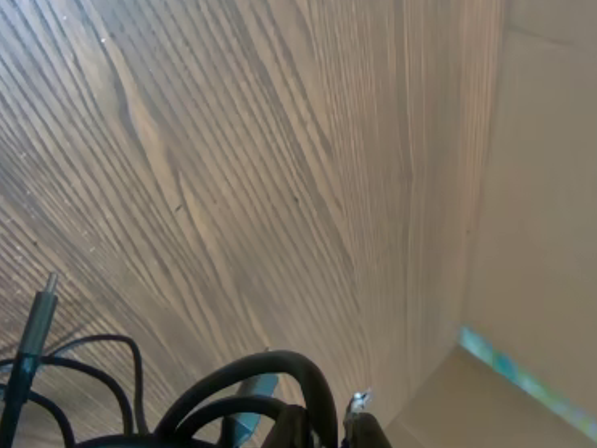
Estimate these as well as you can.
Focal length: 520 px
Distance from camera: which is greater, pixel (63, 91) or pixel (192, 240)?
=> pixel (192, 240)
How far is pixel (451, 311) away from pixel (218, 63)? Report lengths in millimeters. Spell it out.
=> seven hundred forty-one millimetres
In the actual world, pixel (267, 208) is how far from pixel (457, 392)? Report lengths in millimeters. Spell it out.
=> eight hundred eleven millimetres
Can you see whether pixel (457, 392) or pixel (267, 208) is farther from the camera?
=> pixel (457, 392)
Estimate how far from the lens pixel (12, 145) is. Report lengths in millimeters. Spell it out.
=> two hundred fifty millimetres
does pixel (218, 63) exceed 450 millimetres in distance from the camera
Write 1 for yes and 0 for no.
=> 0
